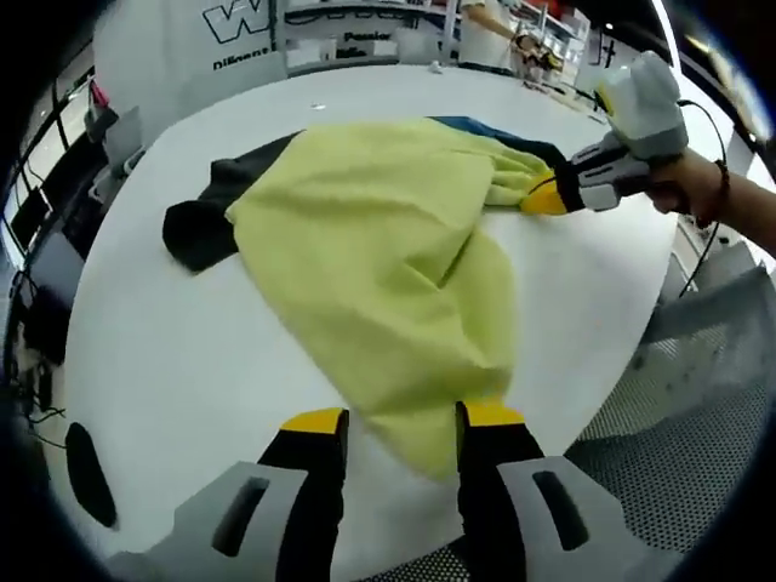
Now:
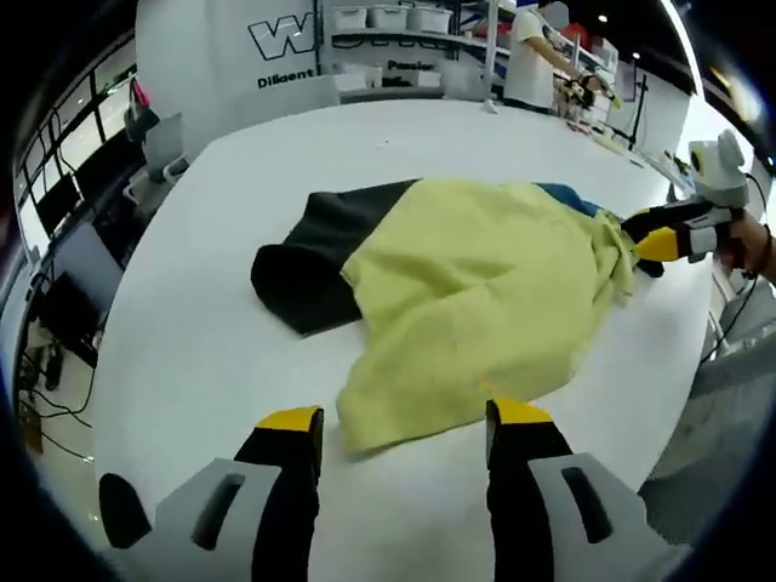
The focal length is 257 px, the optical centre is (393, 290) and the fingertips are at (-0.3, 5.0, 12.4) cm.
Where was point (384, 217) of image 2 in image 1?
[268, 168]
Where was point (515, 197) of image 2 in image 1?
[403, 130]
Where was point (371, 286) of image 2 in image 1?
[246, 223]
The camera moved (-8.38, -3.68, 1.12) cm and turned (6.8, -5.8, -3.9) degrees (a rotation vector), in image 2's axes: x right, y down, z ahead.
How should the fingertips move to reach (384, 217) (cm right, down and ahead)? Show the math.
Same point in image 1: (268, 168)
Lens distortion: too large to triangulate
Depth ≈ 23.7 cm
Right of the camera ≈ -0.9 cm
Down from the camera ≈ -6.9 cm
From the fingertips = (right, down, depth) − fingertips = (-0.9, -6.9, 23.7) − (-0.3, 5.0, 12.4) = (-0.6, -11.9, 11.3) cm
Between the fingers? no
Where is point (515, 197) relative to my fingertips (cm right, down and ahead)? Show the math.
Same point in image 1: (403, 130)
Lens distortion: too large to triangulate
Depth ≈ 27.1 cm
Right of the camera ≈ 14.7 cm
Down from the camera ≈ -11.3 cm
From the fingertips = (right, down, depth) − fingertips = (14.7, -11.3, 27.1) − (-0.3, 5.0, 12.4) = (15.0, -16.3, 14.7) cm
Between the fingers? no
